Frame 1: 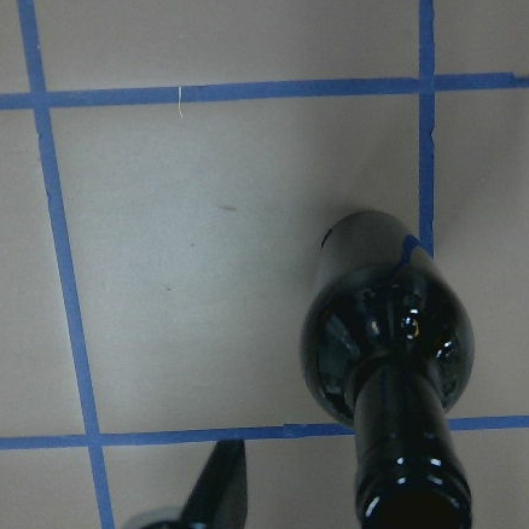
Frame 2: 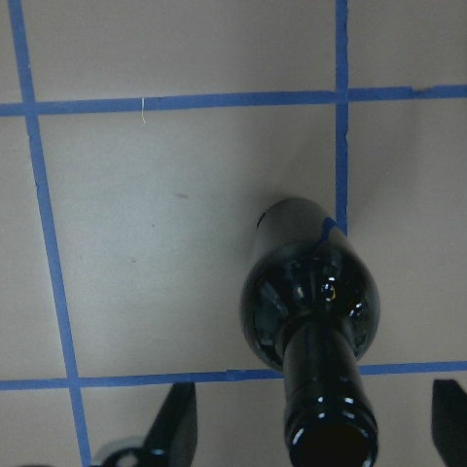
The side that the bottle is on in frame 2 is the right.
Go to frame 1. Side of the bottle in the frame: right.
